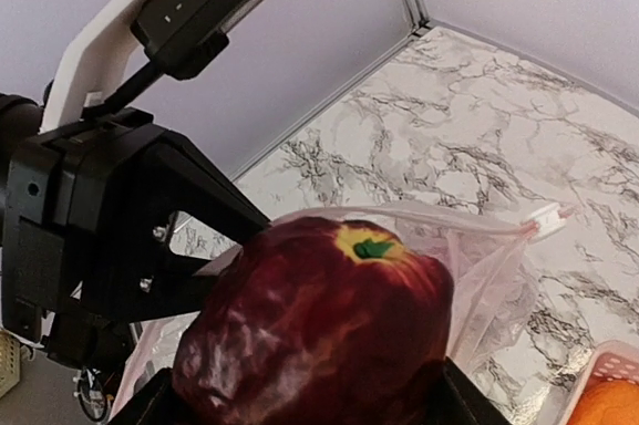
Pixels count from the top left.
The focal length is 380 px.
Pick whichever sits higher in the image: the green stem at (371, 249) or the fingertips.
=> the green stem at (371, 249)
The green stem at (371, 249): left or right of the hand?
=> right
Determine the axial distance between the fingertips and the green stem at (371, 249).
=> 9 millimetres
